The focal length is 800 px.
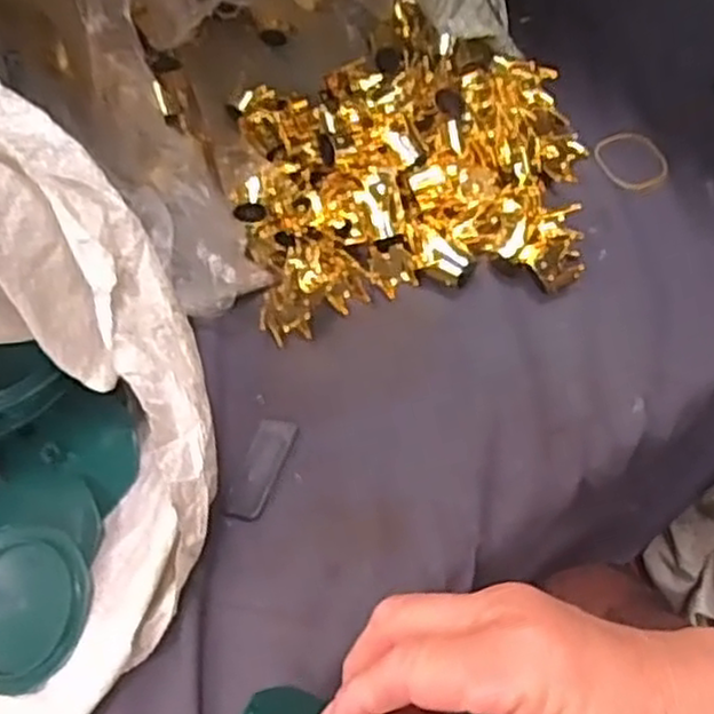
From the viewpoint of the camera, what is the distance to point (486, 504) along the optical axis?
386 millimetres

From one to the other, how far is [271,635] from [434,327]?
0.635 ft

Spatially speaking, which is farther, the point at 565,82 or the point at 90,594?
the point at 565,82

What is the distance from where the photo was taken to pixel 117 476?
45.7 centimetres

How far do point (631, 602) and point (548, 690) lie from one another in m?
0.218

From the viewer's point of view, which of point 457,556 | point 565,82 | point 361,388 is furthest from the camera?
point 565,82

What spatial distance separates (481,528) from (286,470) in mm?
107

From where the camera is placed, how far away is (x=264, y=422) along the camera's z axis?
1.444 feet

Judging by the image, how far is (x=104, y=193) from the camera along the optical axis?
38.3 centimetres

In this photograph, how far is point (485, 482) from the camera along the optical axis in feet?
1.293

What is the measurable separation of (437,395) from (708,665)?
0.719 ft

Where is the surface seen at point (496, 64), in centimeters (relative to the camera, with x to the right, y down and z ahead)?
(8.7, -17.3, 51.2)

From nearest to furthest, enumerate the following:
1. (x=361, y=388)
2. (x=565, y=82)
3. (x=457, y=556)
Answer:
1. (x=457, y=556)
2. (x=361, y=388)
3. (x=565, y=82)

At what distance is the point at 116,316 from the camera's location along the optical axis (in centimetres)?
36.2

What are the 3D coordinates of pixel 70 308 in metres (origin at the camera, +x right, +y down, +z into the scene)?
(-0.125, -0.019, 0.392)

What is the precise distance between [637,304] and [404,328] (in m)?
0.132

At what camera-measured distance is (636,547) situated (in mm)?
515

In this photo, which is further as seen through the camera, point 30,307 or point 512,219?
point 512,219

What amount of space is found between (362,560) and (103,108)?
0.949ft

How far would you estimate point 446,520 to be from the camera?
15.16 inches

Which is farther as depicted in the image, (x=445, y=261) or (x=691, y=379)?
(x=445, y=261)

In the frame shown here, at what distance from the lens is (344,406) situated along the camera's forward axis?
0.440 m

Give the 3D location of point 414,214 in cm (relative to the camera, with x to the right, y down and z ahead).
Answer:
(3.6, -8.0, 48.4)
